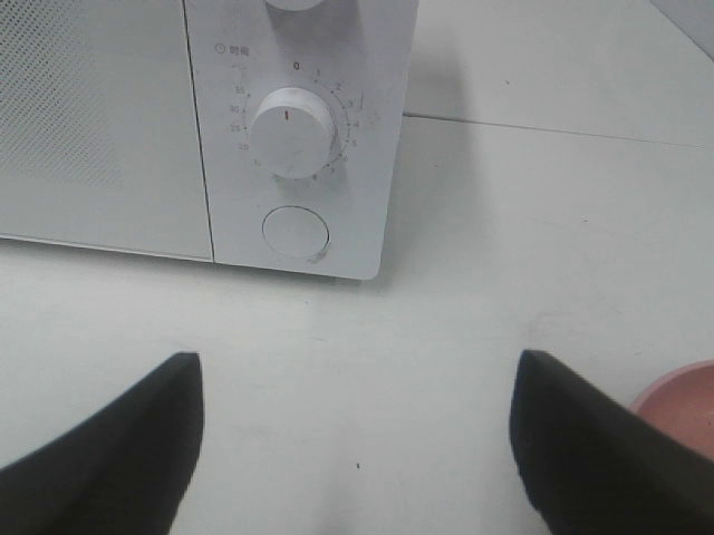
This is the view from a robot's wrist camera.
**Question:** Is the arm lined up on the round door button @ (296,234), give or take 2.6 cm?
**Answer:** Nope

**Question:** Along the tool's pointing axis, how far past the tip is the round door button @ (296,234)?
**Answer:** 180 mm

